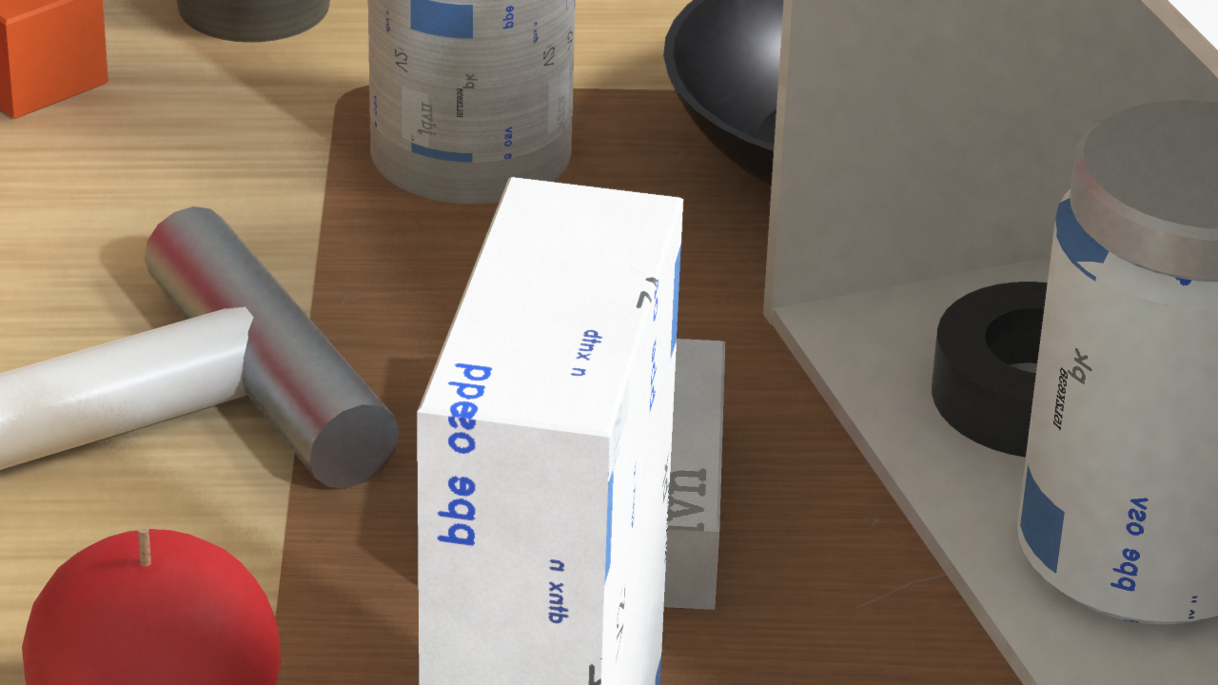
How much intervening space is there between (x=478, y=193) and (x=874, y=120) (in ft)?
0.456

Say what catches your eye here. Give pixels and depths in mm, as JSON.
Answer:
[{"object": "hammer", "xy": [206, 365], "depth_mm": 914}]

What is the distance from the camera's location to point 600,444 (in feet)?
2.093

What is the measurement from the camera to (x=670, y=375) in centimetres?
72.4

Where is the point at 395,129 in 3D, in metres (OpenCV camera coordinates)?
(-0.065, -0.065, 1.017)

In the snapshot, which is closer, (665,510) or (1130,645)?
(665,510)

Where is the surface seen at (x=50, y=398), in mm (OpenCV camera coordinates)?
(-150, 15, 895)

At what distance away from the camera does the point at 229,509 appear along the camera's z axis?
895 millimetres

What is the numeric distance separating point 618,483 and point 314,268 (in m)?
0.348

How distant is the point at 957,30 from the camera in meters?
0.936

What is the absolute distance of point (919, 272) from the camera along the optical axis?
981 millimetres

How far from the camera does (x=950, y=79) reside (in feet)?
3.098

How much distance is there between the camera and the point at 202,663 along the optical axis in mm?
775

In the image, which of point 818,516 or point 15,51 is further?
point 15,51

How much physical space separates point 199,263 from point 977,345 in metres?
0.221

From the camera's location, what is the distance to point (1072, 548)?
2.779 ft

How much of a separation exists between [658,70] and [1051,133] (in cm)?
16.8

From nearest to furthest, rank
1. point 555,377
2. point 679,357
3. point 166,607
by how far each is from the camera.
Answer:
point 555,377
point 166,607
point 679,357
